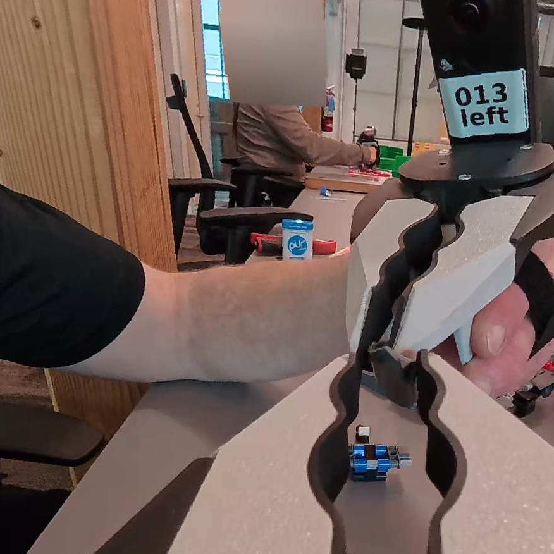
**Question:** Can you tell how far the point at (x=88, y=494) is from the camera? Report lengths in centimetres. Number only.
**Answer:** 34.2

**Question:** Checking: how far is the point at (x=394, y=357) from my camera right now? Report lengths in centimetres. Number only.
**Answer:** 14.6

**Question:** depth of the point at (x=375, y=492)
Report lengths in centimetres. Number only.
**Answer:** 32.7

**Question:** Determine whether the point at (x=525, y=528) is located at a distance greater than 4.2 cm from the camera. Answer yes or no.
**Answer:** yes

**Question:** For the point at (x=136, y=248) and the point at (x=227, y=541), which is farther from the camera?
**Answer:** point at (x=136, y=248)

**Question:** What's the straight distance from the point at (x=88, y=494) over to the point at (x=525, y=528)? Report lengths in centimetres. Number only.
**Answer:** 33.6

